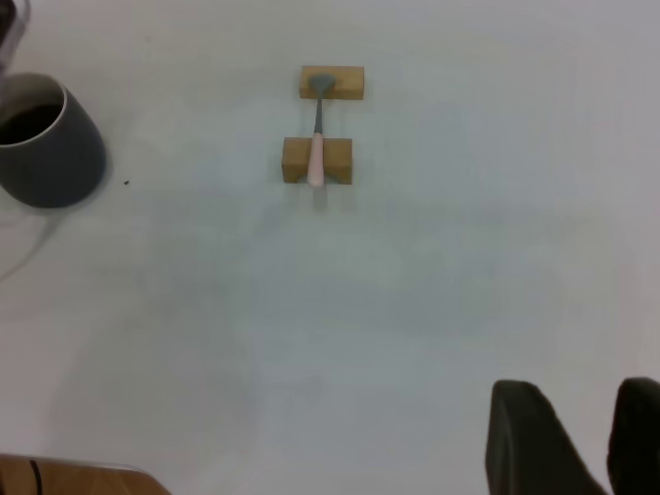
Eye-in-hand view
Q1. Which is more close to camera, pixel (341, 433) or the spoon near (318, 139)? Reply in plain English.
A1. Pixel (341, 433) is nearer.

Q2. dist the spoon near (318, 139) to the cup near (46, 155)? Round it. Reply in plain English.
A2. 22 cm

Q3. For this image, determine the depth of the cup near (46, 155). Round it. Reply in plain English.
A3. It's roughly 50 cm from the lens.

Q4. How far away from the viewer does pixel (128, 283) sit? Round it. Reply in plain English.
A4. 51 cm, roughly.

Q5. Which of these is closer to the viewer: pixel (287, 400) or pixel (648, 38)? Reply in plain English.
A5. Pixel (287, 400) is in front.

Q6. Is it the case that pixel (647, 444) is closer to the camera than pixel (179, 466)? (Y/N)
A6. Y.

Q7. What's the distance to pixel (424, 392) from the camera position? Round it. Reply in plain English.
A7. Roughly 47 cm from the viewpoint.

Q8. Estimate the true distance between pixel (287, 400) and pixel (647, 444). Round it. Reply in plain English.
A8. approx 37 cm

